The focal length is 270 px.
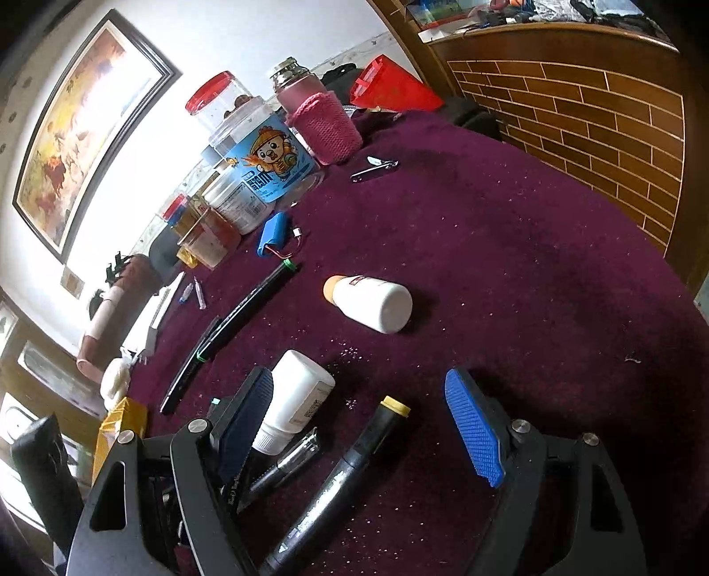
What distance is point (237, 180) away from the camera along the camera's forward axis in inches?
14.18

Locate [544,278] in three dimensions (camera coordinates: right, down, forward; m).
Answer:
(0.097, -0.012, 0.116)

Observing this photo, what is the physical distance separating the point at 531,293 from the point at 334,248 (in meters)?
0.169

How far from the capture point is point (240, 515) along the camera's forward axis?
0.422 ft

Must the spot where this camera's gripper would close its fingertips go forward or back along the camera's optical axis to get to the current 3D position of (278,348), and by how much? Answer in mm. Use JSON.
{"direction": "forward", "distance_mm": 76}

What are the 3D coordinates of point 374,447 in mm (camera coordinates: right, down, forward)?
(8, 65, 109)

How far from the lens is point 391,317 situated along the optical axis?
0.463 feet

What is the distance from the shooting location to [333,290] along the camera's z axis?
0.176m

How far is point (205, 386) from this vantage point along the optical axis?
0.781 ft

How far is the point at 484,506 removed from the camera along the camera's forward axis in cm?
7.8

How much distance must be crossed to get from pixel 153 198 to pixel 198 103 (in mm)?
1672

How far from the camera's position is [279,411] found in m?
0.132

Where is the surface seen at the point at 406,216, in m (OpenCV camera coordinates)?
(0.040, -0.068, 0.211)

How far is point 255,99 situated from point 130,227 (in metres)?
1.920

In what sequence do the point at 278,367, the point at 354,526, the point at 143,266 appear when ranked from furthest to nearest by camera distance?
the point at 143,266 → the point at 278,367 → the point at 354,526

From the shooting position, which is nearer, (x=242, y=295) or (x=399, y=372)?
(x=399, y=372)

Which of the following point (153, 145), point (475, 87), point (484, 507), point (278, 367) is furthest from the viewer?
point (153, 145)

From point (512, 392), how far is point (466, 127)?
996 millimetres

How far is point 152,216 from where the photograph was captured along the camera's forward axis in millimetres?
1447

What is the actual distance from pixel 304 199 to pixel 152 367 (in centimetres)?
39.1

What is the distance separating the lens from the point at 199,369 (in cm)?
26.5

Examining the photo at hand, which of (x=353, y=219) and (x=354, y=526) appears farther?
(x=353, y=219)

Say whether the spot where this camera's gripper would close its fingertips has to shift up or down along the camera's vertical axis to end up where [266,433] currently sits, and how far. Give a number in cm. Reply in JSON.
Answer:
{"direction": "down", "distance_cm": 3.5}

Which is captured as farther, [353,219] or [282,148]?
[282,148]

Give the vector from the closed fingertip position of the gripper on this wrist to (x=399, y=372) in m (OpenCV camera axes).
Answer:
(0.022, 0.001, 0.010)

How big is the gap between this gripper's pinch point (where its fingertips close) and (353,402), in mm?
24

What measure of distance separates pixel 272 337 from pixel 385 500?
0.156 m
